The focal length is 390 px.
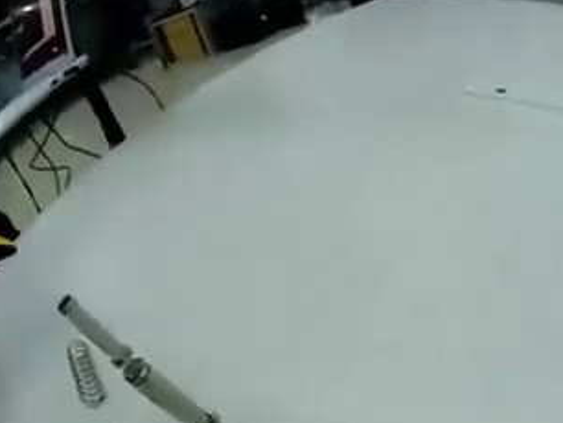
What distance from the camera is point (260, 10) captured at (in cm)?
418.3

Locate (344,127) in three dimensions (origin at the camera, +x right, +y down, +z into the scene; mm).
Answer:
(59, -81, 366)

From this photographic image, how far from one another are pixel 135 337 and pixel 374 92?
0.344 metres

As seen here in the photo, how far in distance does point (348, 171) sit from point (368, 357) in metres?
0.165

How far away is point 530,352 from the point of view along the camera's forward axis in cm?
14.3

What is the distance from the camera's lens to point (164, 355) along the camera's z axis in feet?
0.713

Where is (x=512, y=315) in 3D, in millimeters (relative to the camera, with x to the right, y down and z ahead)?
(112, 47, 161)

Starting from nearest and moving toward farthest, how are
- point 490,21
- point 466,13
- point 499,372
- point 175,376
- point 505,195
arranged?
point 499,372
point 175,376
point 505,195
point 490,21
point 466,13

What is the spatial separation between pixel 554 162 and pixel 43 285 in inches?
18.58

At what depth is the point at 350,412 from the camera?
15.3 centimetres

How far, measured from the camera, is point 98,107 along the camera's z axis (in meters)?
0.763

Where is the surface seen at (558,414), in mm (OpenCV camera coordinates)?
(115, 80, 115)

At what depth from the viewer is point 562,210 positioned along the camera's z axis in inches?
7.92

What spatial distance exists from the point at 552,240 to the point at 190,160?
357mm

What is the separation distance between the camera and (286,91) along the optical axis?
504 millimetres

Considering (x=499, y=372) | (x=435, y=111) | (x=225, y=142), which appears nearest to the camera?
(x=499, y=372)

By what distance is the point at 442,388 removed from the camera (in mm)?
147

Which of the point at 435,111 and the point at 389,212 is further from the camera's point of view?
the point at 435,111

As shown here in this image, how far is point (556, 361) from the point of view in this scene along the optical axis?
0.134 metres

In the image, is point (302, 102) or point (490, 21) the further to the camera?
point (490, 21)

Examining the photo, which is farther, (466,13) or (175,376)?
(466,13)

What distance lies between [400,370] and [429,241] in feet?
0.283

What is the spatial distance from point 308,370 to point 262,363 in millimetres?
27
